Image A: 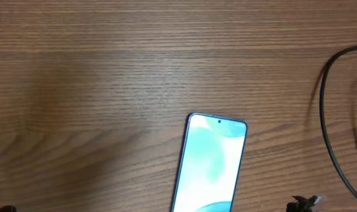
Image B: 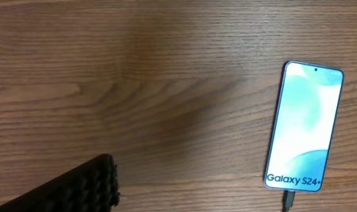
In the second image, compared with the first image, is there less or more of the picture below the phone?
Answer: more
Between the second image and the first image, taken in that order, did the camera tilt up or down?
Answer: up
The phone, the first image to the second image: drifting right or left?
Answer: right
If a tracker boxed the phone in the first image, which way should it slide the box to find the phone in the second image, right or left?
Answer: right
